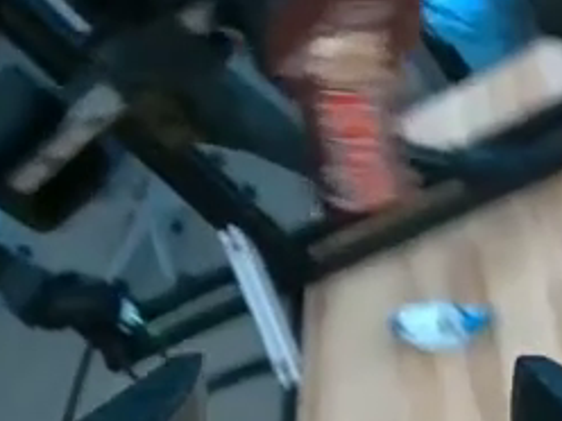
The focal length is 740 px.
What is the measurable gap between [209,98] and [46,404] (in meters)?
2.651

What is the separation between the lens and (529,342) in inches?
20.62

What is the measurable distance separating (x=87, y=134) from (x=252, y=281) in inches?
16.87

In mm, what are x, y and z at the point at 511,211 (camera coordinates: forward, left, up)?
(621, -195, -1)

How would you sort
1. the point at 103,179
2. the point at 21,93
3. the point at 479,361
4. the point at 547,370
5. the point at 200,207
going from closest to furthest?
1. the point at 547,370
2. the point at 21,93
3. the point at 103,179
4. the point at 479,361
5. the point at 200,207

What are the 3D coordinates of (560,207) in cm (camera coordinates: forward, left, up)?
(58.8, -22.6, 0.2)

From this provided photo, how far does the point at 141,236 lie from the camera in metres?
2.794

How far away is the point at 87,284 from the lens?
2.679ft

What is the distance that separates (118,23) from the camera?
242 millimetres

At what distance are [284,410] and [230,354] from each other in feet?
0.407

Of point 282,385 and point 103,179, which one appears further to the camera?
point 282,385

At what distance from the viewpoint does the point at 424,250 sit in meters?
0.661

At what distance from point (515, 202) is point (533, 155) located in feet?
0.140

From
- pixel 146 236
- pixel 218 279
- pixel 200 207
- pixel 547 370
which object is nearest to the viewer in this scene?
pixel 547 370

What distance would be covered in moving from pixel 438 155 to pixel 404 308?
5.23 inches

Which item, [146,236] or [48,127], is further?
[146,236]

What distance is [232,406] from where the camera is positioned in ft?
2.271

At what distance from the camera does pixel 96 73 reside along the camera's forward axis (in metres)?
0.249

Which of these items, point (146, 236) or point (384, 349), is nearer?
point (384, 349)

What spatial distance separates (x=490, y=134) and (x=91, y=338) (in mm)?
478

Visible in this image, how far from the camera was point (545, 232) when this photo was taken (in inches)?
22.96

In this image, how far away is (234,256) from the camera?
68.3 centimetres

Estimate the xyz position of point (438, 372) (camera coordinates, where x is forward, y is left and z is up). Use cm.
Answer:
(56.0, -12.2, -12.6)
